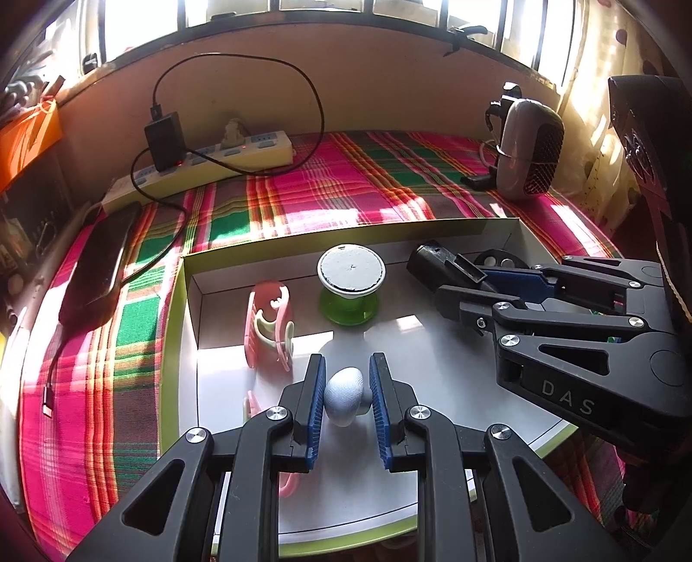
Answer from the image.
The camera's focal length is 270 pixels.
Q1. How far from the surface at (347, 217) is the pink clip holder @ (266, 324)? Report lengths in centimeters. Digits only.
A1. 12.0

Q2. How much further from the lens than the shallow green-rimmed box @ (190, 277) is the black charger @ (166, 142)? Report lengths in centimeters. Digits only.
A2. 8.2

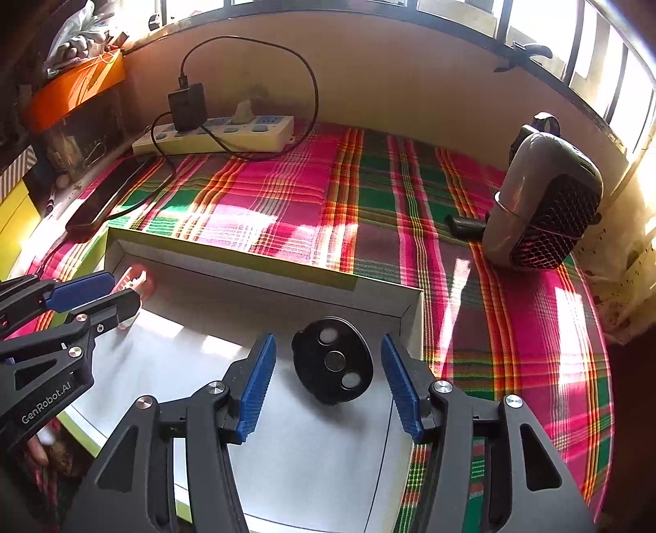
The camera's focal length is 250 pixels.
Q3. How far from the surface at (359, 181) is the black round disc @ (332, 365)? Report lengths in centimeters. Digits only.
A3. 20.0

